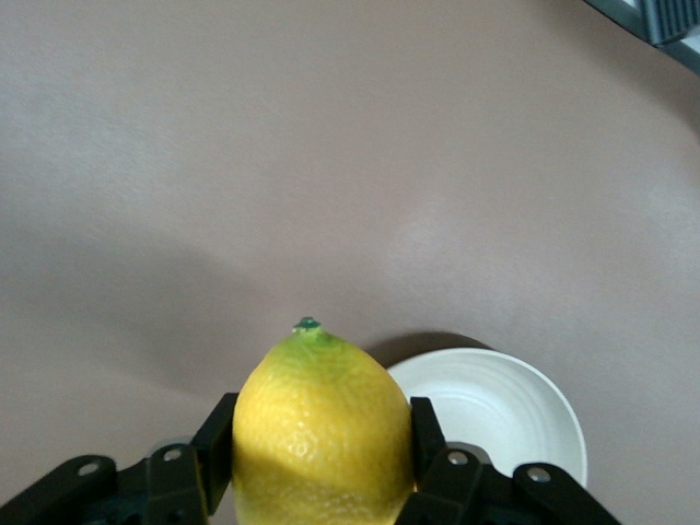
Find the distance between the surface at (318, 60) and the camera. about 10 inches
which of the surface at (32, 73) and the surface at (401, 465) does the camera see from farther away the surface at (32, 73)
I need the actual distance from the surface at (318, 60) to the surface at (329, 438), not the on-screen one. about 9 inches
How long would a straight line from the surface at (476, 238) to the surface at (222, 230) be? about 7 inches
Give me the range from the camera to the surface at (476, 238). about 11 inches
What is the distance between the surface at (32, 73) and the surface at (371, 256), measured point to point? about 8 inches
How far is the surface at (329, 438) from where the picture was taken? about 5 inches
